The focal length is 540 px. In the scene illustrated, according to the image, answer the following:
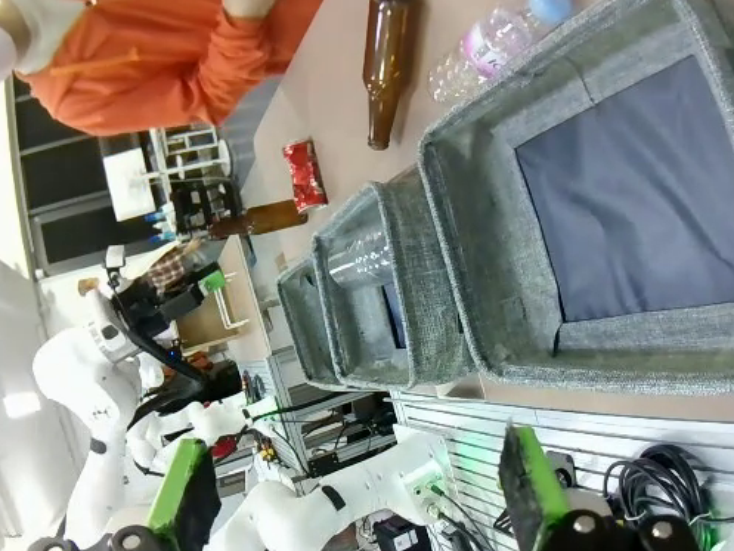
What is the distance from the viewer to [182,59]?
2.595ft

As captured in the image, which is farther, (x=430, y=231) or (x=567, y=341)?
(x=430, y=231)

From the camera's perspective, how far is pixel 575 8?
0.360 metres

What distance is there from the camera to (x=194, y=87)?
82.8 centimetres

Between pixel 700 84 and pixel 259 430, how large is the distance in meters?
2.537

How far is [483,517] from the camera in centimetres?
93.9

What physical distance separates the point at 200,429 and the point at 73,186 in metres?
4.048

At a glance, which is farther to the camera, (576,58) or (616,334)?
(616,334)

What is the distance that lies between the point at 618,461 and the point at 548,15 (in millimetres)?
516

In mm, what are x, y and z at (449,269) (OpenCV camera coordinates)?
(71, -5, 458)

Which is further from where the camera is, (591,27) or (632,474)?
(632,474)

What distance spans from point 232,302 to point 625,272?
242.0cm

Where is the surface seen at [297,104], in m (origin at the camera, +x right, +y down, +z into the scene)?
(-0.123, -0.311, 0.931)

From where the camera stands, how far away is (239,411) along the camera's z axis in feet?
9.230

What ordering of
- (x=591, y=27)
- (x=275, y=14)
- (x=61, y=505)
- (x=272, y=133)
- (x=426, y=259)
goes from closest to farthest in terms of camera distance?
(x=591, y=27) → (x=426, y=259) → (x=275, y=14) → (x=272, y=133) → (x=61, y=505)

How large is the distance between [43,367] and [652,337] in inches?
30.89

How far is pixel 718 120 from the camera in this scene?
0.908 ft

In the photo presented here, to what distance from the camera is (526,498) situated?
0.370 feet

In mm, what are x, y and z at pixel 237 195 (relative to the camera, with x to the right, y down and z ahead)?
(-1229, -766, 4964)

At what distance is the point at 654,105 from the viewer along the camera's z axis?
317mm

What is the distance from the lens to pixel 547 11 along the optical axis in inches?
13.54

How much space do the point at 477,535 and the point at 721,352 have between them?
0.801 metres

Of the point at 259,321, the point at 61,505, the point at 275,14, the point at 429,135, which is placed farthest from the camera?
the point at 61,505
